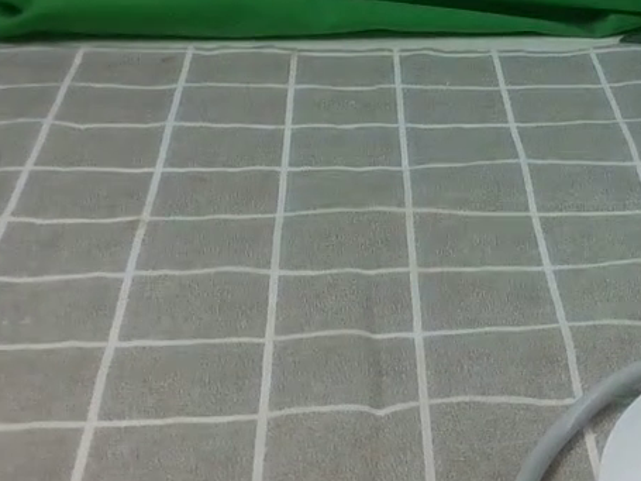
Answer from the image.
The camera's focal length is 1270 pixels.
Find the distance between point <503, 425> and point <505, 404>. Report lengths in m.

0.009 meters

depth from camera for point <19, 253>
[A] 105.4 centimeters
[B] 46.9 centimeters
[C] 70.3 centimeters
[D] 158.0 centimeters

B

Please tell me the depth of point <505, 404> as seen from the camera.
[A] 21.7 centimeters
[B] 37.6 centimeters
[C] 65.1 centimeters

B

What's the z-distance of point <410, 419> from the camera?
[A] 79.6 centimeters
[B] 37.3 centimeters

B

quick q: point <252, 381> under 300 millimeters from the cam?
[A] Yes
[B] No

B

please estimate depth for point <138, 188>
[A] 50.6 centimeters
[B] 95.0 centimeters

A

